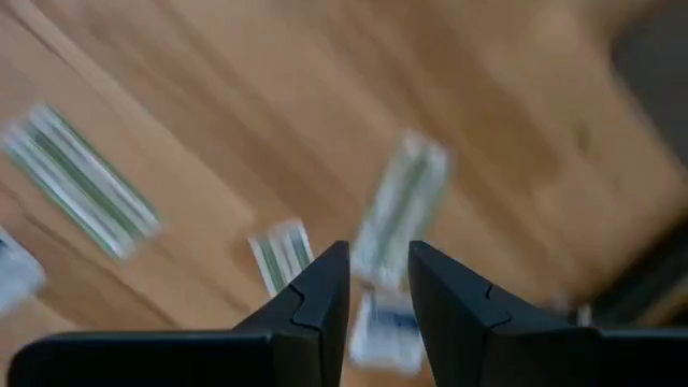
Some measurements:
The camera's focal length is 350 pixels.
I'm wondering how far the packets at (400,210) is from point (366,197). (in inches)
0.9 in
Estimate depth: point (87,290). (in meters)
0.215 m
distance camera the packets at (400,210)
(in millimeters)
221 mm
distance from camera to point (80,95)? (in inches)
7.7 in
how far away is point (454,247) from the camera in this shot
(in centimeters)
22.8 cm
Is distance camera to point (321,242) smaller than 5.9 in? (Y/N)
N
